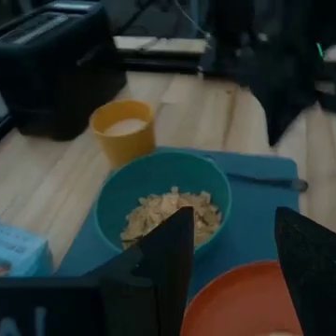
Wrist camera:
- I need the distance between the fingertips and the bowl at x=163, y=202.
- roughly 27.3 cm
